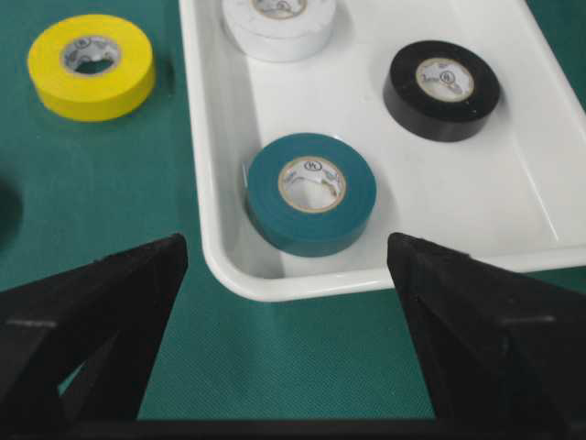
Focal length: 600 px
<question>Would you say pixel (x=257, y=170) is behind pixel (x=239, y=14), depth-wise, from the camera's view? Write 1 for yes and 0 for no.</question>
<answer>0</answer>
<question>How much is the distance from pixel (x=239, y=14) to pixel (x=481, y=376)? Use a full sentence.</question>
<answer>Pixel (x=239, y=14) and pixel (x=481, y=376) sit about 32.9cm from each other.</answer>
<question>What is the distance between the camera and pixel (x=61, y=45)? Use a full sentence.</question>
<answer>Looking through the camera, pixel (x=61, y=45) is about 37.1cm away.</answer>
